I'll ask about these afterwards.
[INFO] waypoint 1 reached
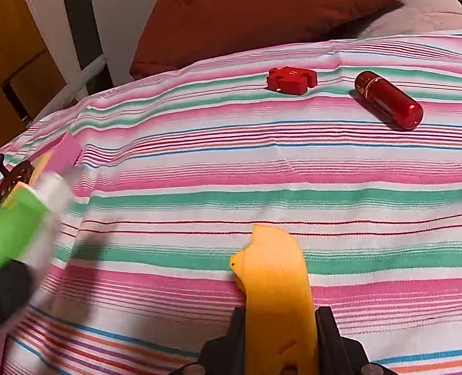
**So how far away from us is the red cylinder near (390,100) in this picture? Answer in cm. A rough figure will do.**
approximately 20 centimeters

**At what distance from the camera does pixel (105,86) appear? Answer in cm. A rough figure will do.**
approximately 104 centimeters

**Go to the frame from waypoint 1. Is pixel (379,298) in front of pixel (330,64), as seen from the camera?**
yes

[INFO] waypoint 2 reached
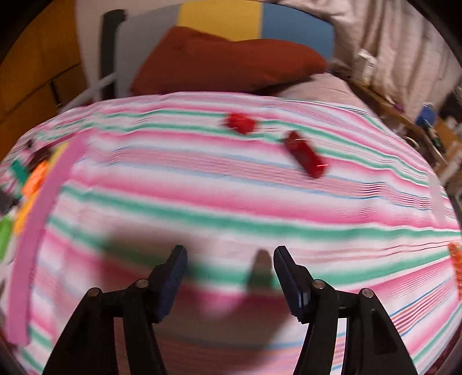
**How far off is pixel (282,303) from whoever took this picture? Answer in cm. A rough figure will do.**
approximately 11 centimeters

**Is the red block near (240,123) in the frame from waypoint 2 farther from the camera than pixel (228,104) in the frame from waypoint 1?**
no

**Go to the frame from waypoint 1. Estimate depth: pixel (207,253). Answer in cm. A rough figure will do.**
approximately 16 centimeters

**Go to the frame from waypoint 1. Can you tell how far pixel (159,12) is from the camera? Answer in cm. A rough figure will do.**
approximately 50 centimeters

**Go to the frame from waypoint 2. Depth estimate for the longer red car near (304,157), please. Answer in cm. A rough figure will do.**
approximately 19 centimeters

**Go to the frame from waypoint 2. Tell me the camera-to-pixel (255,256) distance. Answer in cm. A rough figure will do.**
approximately 13 centimeters

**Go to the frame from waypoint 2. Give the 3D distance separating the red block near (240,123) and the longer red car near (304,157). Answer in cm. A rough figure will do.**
approximately 9 centimeters

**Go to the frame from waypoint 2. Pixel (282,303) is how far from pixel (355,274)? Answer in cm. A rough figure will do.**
approximately 8 centimeters

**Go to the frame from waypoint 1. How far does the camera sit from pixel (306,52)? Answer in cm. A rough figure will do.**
approximately 33 centimeters

